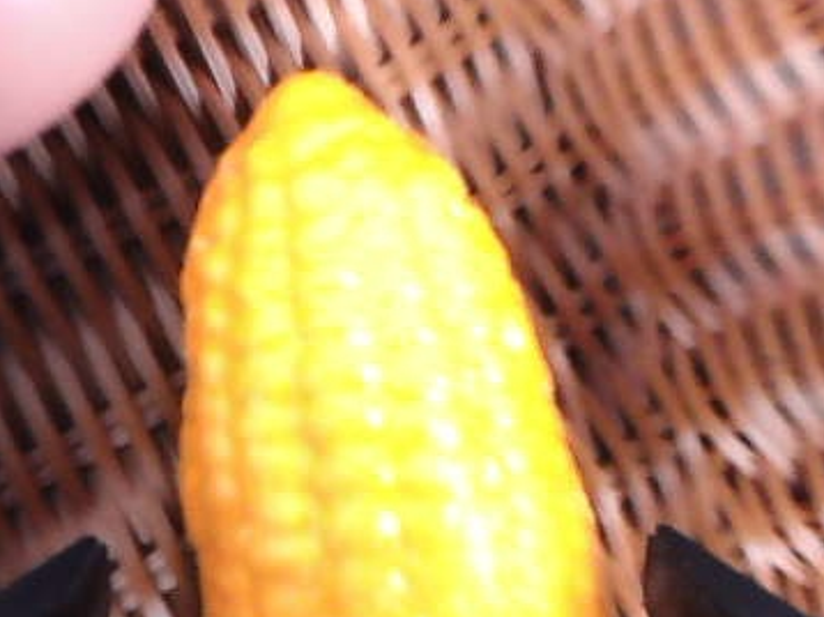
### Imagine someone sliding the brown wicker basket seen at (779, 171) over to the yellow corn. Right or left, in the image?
Left.

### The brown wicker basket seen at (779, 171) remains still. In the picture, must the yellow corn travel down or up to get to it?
Up.

